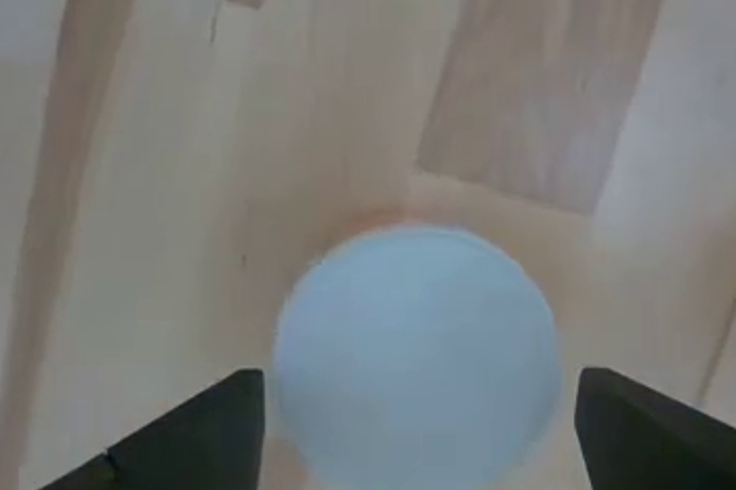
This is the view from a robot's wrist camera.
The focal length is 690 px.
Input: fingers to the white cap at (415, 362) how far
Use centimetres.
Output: 0.7
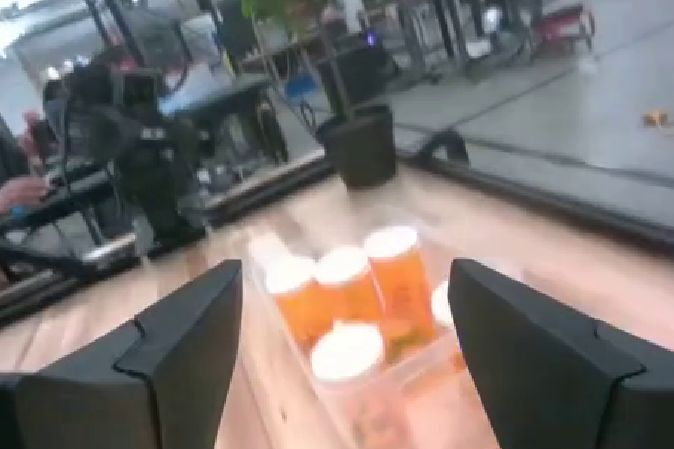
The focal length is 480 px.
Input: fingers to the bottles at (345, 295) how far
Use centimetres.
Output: 27.5
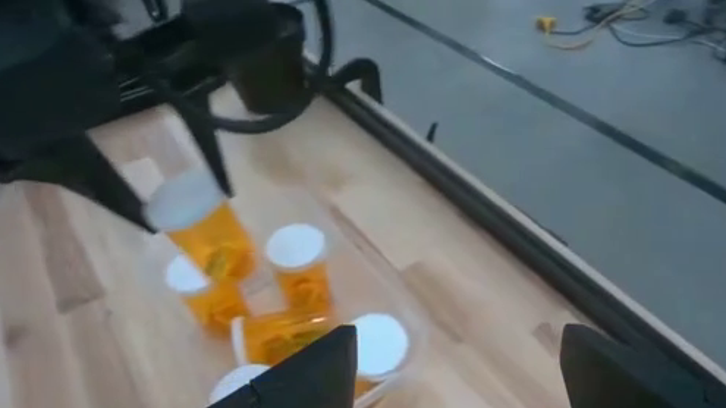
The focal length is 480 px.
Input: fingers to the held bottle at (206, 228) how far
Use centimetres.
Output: 21.7
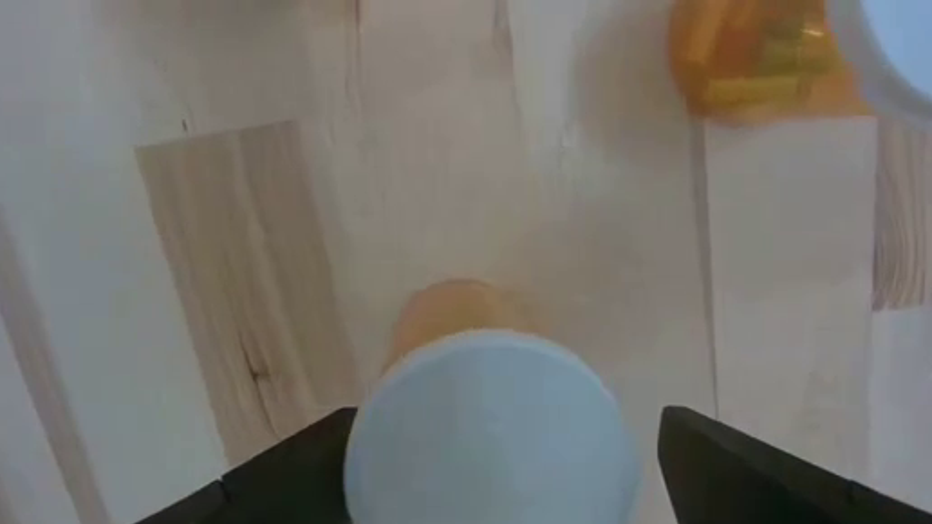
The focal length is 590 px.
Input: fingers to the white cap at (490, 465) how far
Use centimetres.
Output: 2.4
